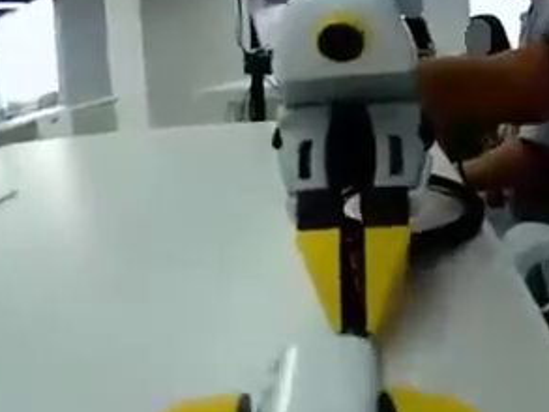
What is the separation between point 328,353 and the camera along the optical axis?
0.371ft

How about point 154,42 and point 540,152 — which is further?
point 154,42

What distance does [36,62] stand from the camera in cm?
451.6

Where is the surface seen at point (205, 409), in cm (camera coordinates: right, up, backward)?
(-2.0, -5.5, -9.7)

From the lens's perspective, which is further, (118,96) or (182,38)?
(182,38)

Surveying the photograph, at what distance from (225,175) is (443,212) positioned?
0.258 m

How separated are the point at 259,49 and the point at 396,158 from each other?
733 mm

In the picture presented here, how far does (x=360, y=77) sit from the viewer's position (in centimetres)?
19.6

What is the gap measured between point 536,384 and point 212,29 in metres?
5.067

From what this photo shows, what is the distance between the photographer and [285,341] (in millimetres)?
178

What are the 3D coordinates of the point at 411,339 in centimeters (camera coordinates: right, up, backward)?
(6.3, -6.2, -16.8)

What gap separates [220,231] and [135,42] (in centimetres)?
468.9

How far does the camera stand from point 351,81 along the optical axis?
198 mm

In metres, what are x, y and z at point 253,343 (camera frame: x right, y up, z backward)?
(-0.010, -0.065, -0.178)

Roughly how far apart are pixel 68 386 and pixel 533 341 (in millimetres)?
220

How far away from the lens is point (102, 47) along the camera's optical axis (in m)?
3.785

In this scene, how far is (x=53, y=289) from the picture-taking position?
235 mm

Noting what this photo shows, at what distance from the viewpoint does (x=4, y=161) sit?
78.3 centimetres

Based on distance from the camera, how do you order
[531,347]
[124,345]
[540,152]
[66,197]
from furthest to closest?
[540,152] → [66,197] → [124,345] → [531,347]

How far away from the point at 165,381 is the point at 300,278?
0.105 meters

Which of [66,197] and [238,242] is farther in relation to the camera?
[66,197]

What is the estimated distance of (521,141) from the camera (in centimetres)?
59.1

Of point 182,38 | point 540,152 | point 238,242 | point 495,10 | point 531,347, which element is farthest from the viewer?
point 182,38
